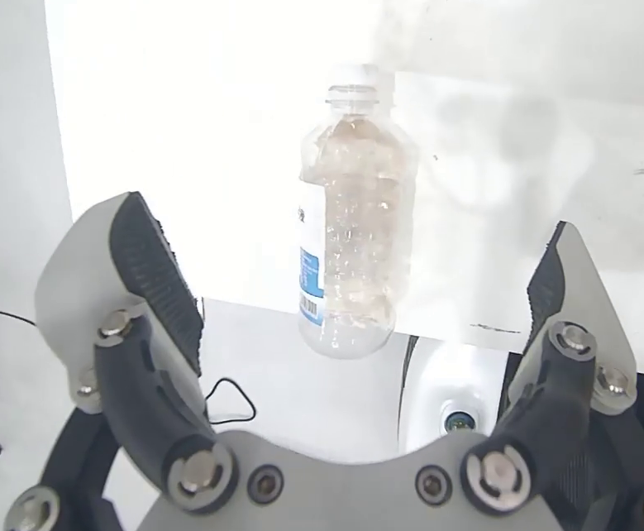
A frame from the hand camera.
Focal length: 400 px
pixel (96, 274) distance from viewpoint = 9.9 centimetres
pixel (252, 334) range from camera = 109.6 centimetres
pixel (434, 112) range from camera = 23.9 centimetres
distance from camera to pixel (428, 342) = 66.4 centimetres
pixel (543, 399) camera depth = 7.6 centimetres
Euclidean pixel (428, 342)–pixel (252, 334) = 56.4 centimetres
